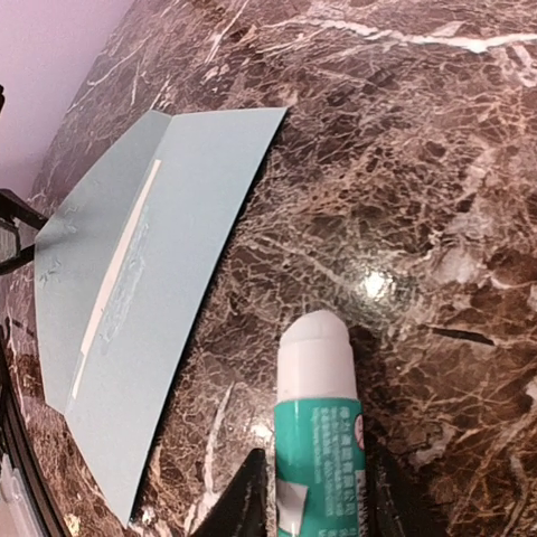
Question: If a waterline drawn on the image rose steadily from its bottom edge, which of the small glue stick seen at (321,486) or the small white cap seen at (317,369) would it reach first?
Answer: The small glue stick.

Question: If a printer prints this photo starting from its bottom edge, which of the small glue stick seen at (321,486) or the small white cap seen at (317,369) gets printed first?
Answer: The small glue stick.

